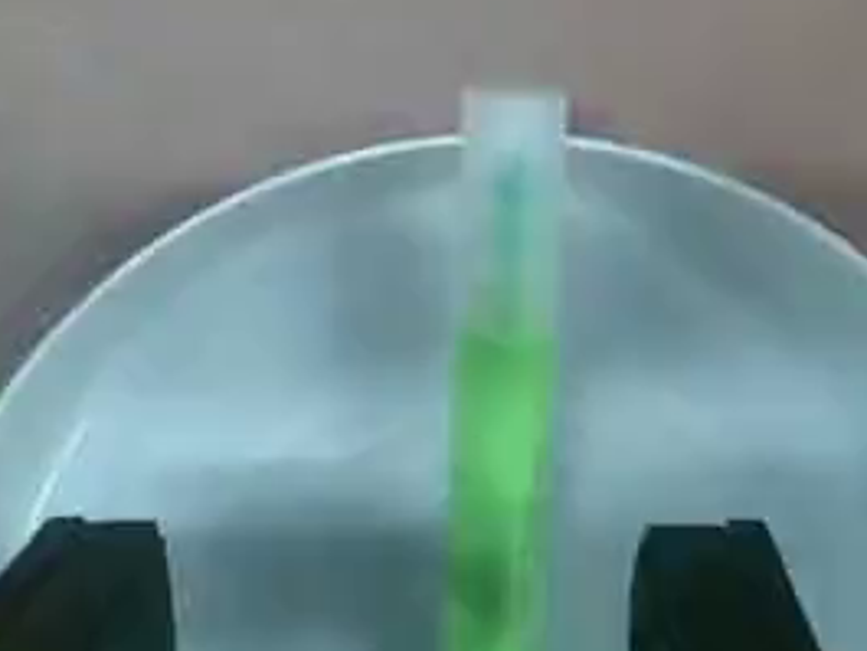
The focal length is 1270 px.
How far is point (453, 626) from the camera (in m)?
0.204
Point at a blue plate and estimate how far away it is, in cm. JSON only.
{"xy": [188, 381], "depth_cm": 20.6}
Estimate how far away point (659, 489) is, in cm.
21.2
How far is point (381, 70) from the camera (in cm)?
21.2
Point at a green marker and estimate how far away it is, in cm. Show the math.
Position in the image: (489, 577)
Edge pixels: (448, 497), (550, 501)
Size in pixels = √((550 - 448)² + (501 - 497)²) = 102 px
Physical size ≈ 1.6 cm
Depth = focal length × physical size / size in pixels = 1270 × 1.6 / 102 = 19.9 cm
